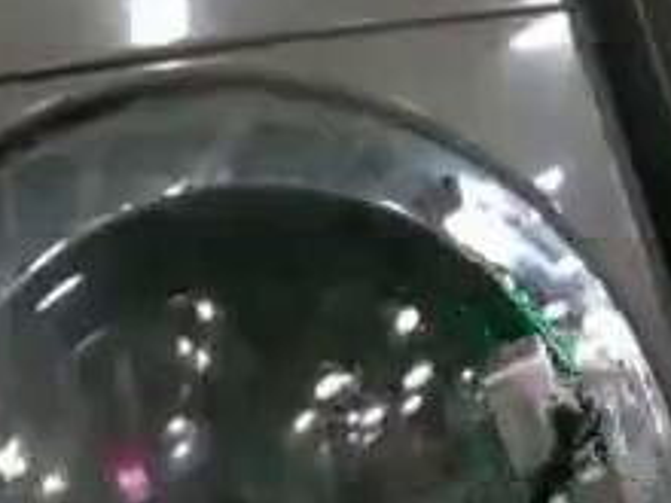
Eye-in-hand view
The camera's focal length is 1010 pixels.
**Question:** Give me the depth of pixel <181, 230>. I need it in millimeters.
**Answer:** 588 millimeters

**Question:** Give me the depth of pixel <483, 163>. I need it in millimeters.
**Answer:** 671 millimeters

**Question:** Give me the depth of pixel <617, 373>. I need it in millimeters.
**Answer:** 665 millimeters

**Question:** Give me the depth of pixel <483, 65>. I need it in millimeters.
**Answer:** 708 millimeters

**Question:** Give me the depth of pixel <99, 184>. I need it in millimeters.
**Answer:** 568 millimeters

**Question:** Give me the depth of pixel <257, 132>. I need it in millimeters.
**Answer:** 613 millimeters

